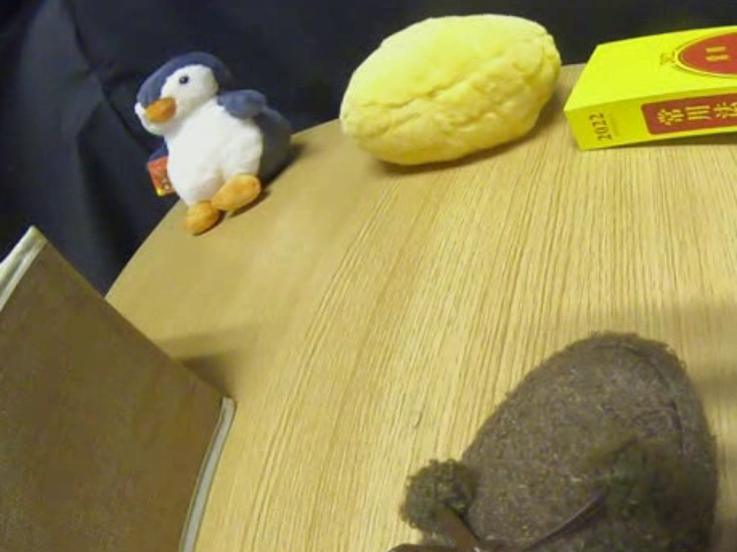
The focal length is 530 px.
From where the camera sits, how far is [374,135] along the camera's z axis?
0.39 m

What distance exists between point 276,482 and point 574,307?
18.4cm

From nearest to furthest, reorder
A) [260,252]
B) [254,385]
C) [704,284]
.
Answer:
[704,284], [254,385], [260,252]

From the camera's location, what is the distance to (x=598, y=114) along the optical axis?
0.31 m

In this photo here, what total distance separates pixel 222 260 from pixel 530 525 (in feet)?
1.41

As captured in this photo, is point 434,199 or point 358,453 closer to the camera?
point 358,453

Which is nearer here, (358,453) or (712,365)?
(712,365)

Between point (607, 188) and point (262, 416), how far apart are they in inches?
9.98

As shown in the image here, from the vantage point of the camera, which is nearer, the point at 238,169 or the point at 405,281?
the point at 405,281

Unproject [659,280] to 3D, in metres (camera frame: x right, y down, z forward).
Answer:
(0.135, -0.001, 0.222)

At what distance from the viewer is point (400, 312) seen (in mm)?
301

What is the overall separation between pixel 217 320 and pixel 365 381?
0.613 feet

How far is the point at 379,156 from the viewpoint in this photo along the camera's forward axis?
0.41 meters

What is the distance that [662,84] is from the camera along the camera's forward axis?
0.943 ft

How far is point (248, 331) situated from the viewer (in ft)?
1.24

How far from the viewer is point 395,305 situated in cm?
30.8

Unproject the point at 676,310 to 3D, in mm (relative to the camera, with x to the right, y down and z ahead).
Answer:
(135, 14, 204)

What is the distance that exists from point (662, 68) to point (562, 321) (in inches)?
9.21

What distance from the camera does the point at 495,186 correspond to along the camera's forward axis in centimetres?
34.9

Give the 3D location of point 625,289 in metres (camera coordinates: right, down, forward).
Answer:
(0.120, 0.005, 0.228)

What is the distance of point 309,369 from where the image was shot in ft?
1.01

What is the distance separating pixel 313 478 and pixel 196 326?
0.743 feet

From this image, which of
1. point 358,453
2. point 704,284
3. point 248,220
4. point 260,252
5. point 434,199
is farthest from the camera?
point 248,220
